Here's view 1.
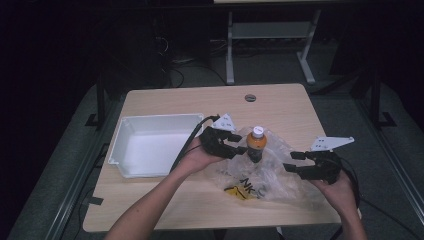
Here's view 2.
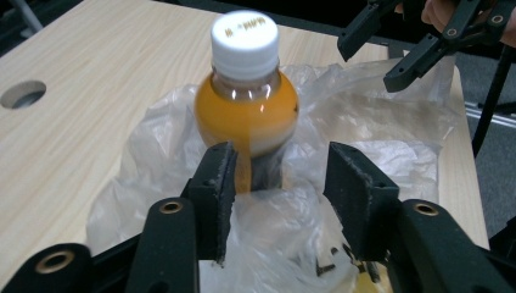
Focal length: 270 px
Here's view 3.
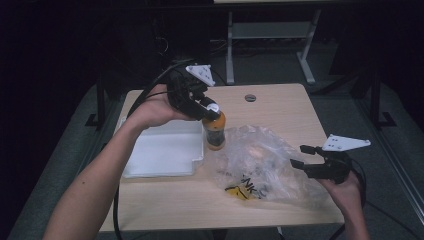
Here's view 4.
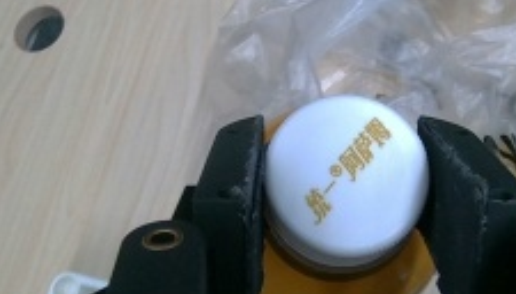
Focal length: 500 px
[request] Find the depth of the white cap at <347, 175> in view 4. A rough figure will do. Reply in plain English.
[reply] I'd say 9cm.
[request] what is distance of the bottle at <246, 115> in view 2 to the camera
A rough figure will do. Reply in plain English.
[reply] It's 13cm away.
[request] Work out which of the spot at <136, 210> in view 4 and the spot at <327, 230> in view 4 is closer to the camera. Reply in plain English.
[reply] That's the spot at <327, 230> in view 4.
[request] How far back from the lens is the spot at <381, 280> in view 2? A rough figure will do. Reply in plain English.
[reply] It's 17cm away.
